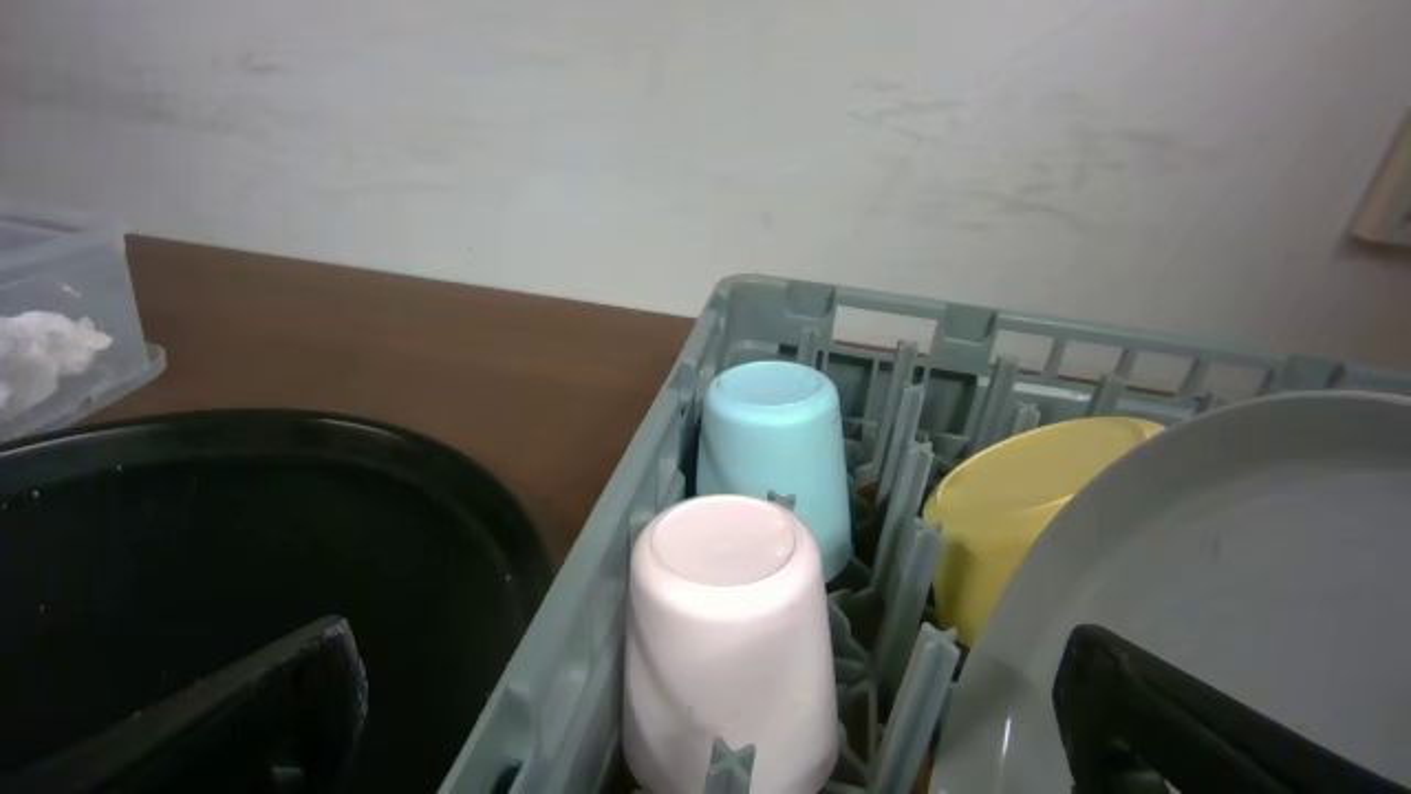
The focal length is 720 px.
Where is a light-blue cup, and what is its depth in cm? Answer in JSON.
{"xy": [772, 420], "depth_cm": 28.6}
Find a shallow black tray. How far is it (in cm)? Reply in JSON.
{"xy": [208, 528], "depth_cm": 35.1}
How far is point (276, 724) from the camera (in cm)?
7.8
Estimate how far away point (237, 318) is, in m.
0.570
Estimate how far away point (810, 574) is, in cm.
20.8
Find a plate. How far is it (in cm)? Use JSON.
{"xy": [1226, 550], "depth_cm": 19.3}
